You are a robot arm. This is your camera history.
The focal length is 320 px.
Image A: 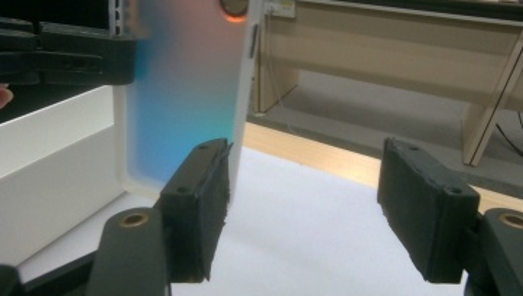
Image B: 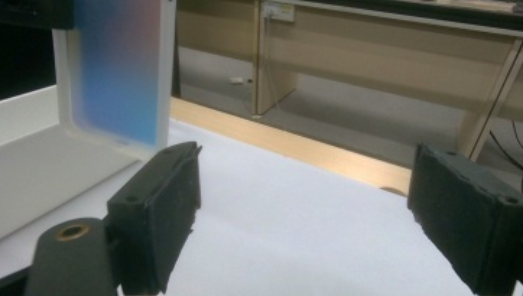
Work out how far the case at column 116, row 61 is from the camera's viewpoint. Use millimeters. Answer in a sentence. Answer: It's 188 mm away.
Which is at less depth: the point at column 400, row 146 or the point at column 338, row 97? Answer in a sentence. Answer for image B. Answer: The point at column 400, row 146 is nearer.
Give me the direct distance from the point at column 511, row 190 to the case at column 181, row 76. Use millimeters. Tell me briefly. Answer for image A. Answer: Around 1729 mm, point to point.
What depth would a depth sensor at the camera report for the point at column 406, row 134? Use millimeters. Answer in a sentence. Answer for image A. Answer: The camera is 1806 mm from the point at column 406, row 134.
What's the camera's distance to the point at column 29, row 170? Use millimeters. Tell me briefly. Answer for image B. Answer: About 305 mm from the camera.
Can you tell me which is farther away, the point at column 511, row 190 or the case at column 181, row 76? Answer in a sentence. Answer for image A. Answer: I'd go with the point at column 511, row 190.
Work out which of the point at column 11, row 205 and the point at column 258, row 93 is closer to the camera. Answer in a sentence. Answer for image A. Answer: I'd say the point at column 11, row 205.
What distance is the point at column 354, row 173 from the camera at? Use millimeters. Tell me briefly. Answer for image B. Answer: About 450 mm.
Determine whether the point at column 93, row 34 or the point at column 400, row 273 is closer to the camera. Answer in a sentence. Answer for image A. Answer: The point at column 93, row 34 is nearer the lens.
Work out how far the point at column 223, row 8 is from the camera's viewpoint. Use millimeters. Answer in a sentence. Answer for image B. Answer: The depth is 1762 mm.
